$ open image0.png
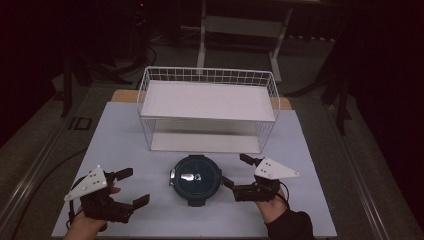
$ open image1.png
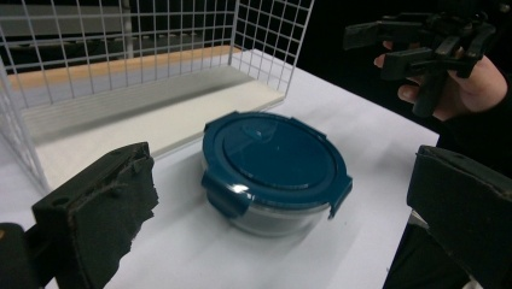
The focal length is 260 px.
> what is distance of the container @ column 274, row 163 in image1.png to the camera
9.8 inches.
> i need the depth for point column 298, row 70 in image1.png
27.0 inches.
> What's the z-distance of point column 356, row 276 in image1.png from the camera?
9.8 inches.
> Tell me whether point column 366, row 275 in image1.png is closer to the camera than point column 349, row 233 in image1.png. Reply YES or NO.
YES.
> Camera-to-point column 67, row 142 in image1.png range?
11.4 inches.
